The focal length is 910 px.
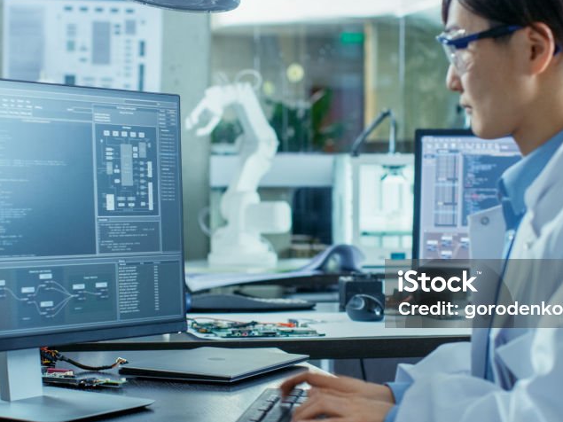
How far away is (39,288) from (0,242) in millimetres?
77

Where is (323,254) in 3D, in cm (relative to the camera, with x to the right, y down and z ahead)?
(13, 14, 287)

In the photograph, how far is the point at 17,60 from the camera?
12.4ft

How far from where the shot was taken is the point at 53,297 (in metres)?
1.16

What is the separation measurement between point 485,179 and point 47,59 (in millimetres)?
2202

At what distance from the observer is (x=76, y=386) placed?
1325 millimetres

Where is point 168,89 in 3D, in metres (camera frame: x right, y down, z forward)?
(-0.49, -0.53, 3.94)

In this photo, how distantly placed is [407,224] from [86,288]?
72.7 inches

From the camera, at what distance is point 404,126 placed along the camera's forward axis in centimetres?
603

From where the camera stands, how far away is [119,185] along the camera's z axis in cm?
125

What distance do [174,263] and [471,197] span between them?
3.73 feet

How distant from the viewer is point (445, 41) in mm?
1044

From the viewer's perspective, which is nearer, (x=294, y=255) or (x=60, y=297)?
(x=60, y=297)

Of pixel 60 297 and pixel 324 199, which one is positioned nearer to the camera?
pixel 60 297

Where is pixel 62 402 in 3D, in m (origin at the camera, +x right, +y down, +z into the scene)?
(-0.29, 0.25, 1.19)

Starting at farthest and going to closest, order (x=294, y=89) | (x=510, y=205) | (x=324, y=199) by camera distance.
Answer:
(x=294, y=89)
(x=324, y=199)
(x=510, y=205)

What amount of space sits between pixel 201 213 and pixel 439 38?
2.98 meters

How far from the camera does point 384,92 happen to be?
6229 millimetres

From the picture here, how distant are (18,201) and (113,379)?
0.36m

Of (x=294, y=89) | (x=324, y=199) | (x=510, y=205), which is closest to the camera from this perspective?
(x=510, y=205)

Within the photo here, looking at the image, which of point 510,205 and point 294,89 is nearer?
point 510,205

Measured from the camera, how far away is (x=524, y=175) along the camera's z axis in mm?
1045

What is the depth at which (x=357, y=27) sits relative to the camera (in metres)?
6.21
